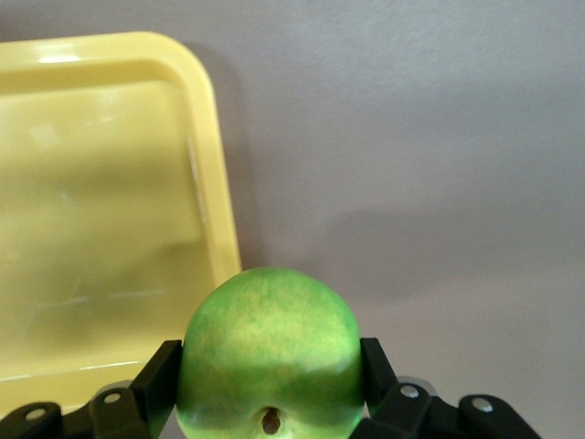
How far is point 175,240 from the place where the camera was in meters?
0.26

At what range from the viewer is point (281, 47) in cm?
22.9

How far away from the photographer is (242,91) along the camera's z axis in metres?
0.24

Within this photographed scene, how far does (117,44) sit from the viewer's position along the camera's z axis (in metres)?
0.19

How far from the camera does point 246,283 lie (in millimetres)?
149

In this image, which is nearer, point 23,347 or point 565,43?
point 565,43

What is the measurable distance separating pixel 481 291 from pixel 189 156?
262 mm

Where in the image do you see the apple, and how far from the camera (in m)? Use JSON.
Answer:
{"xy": [270, 365], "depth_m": 0.123}

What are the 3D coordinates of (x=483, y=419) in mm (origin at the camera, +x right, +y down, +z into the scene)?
(50, 53, 94)

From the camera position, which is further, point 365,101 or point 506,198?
point 506,198

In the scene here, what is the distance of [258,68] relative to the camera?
0.23 metres

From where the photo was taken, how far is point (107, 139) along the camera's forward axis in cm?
23.5

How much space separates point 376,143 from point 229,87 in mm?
108

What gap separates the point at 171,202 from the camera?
0.25 metres

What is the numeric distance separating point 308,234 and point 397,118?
0.348 ft

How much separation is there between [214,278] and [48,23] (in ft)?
0.64

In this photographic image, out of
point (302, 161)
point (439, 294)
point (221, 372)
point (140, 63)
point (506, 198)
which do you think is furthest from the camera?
point (439, 294)

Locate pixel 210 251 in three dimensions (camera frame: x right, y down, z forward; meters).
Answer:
(-0.059, 0.022, 0.251)
